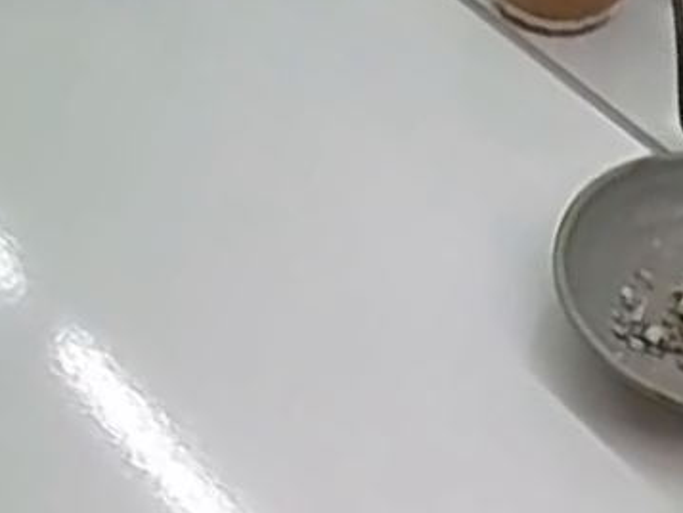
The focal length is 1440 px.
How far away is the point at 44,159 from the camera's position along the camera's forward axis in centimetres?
112.1

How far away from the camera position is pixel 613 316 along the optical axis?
1.295ft

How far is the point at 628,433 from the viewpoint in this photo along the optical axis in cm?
38.6

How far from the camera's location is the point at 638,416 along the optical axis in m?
0.385

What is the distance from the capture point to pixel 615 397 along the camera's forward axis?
0.383 metres

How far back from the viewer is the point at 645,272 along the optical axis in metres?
0.407
